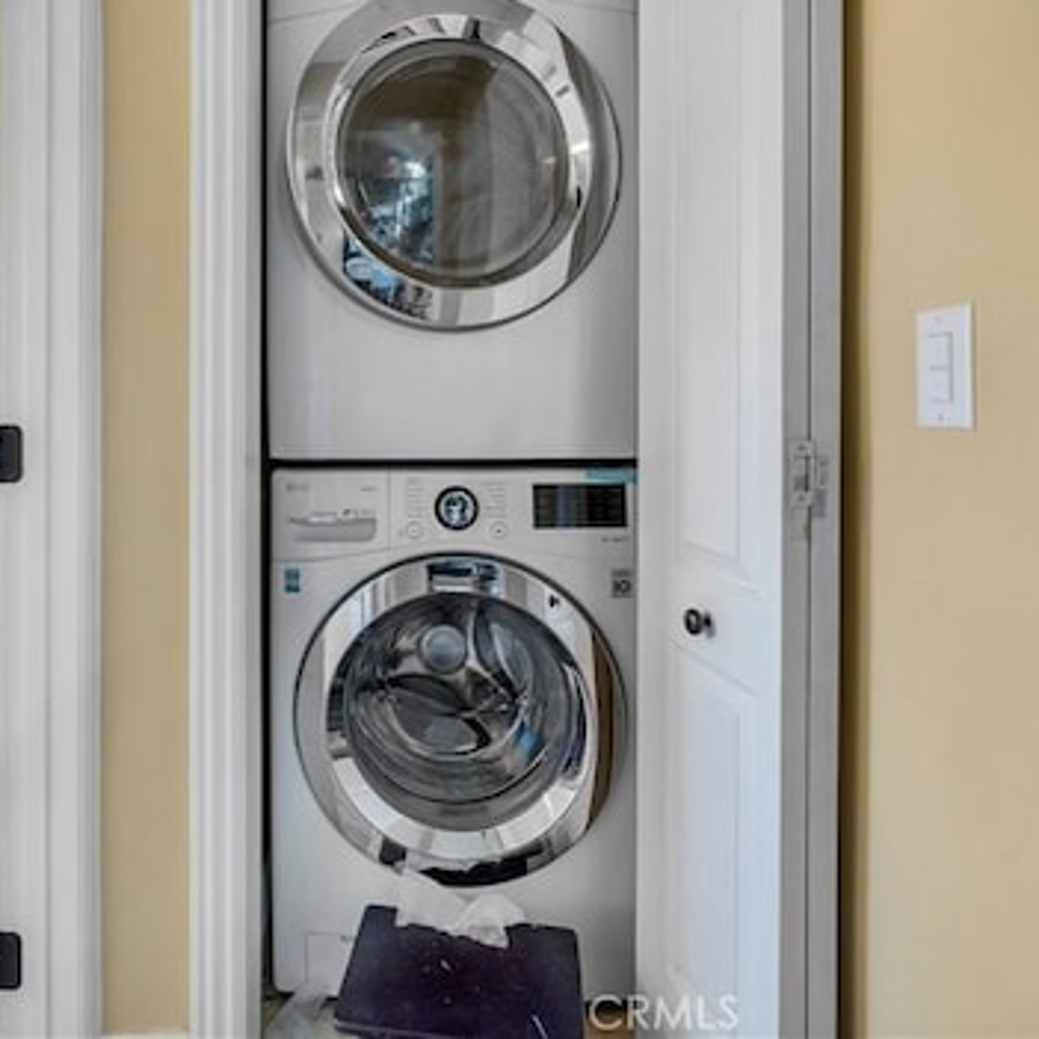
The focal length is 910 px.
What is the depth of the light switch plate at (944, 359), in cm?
87.0
